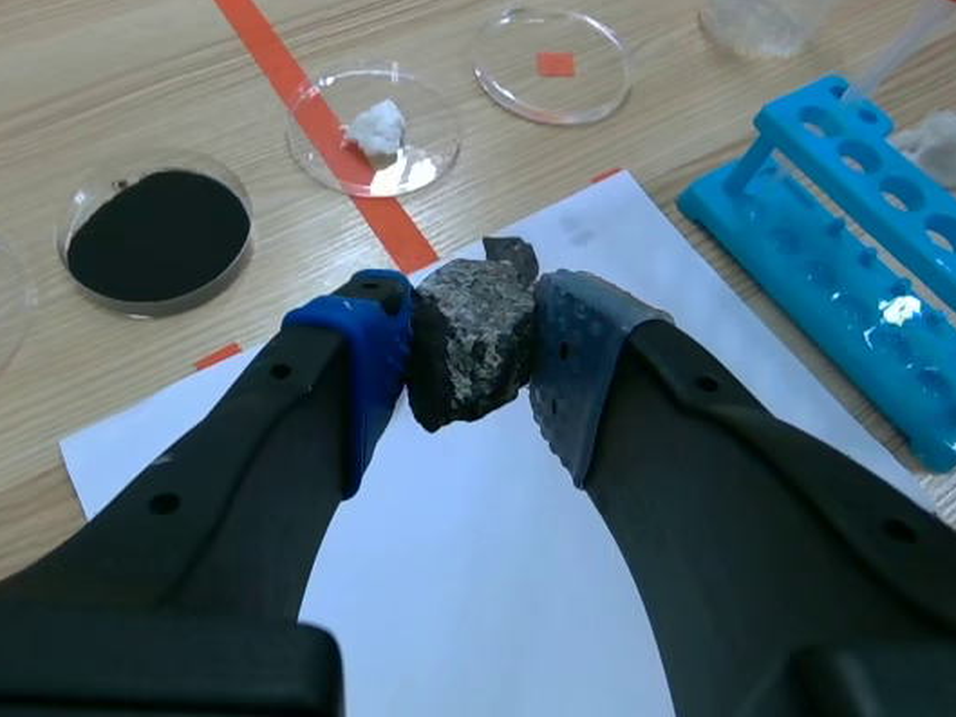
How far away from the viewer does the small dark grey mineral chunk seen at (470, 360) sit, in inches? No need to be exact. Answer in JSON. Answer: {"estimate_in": 5}
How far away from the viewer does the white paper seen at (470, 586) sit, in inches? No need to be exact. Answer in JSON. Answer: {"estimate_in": 10}
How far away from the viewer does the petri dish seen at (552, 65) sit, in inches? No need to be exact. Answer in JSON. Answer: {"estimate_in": 16}
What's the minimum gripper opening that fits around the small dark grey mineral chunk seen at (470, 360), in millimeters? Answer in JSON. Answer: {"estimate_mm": 24}
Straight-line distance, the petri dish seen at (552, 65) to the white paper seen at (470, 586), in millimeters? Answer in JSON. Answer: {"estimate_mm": 278}
